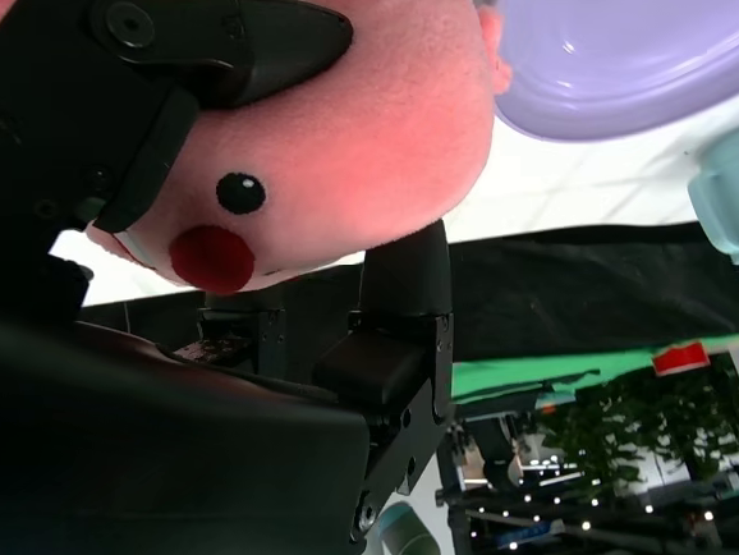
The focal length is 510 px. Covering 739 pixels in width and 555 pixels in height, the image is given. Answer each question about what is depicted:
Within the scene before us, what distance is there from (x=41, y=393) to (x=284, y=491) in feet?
0.115

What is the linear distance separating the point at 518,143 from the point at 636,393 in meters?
4.500

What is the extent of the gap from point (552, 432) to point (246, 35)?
14.996ft

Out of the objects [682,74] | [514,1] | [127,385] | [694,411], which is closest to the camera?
[127,385]

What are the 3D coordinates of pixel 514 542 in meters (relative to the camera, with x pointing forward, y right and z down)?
(5.394, 1.589, 2.907)

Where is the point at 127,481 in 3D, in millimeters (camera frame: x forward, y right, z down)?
(57, -27, 23)

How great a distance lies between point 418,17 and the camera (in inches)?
3.52

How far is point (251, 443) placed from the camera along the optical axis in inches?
2.67

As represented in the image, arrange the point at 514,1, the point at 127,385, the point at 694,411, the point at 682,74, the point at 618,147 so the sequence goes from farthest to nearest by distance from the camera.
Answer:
the point at 694,411, the point at 618,147, the point at 682,74, the point at 514,1, the point at 127,385

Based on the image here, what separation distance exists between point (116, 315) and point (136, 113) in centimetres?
74.7

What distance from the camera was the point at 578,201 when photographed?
1.422ft

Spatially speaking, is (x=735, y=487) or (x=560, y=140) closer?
(x=560, y=140)

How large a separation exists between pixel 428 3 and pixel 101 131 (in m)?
0.060

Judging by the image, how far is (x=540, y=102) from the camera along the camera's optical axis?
0.879ft

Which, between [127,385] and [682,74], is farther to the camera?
[682,74]

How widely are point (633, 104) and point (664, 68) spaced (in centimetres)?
2.3

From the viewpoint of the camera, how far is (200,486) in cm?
6.3

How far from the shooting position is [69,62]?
6.0cm

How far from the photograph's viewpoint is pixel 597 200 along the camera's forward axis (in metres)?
0.437

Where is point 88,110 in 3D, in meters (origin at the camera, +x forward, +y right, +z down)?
(0.061, -0.034, -0.020)

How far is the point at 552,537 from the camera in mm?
5260

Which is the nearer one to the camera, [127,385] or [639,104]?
[127,385]

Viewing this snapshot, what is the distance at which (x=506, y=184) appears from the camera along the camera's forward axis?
38.5 cm
